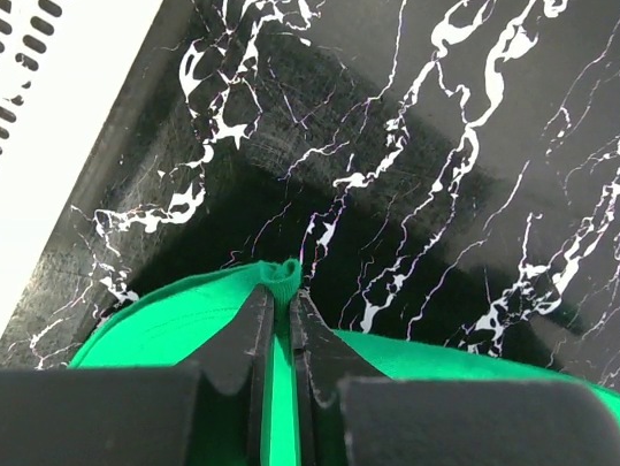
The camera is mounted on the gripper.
[request] Estimate how far from the lens the point at (170, 392) is. (in millimetres) Roughly is fine. Answer in a sentence.
[reply] The distance between the lens and the point at (170, 392) is 38 mm.
[request] how far apart the point at (214, 273) and the point at (488, 234)
(in millimetres) Roughly is fine. Answer in a sentence.
[reply] The direct distance between the point at (214, 273) and the point at (488, 234) works out to 192 mm.
[request] Based on this photo, what's the distance between the point at (170, 392) and the point at (87, 312), in millimetres? Roughly is fine. Answer in a sentence.
[reply] The segment joining the point at (170, 392) and the point at (87, 312) has a length of 265 mm.
[request] Compute the depth of the point at (0, 333) in camera coordinates. (in millimetres) Roughly is fine. Answer in a sentence.
[reply] The z-distance from the camera to the point at (0, 333) is 260 mm.
[request] distance camera the point at (488, 234)
(in millimetres) Roughly is fine. Answer in a sentence.
[reply] The point at (488, 234) appears at a camera distance of 322 mm.
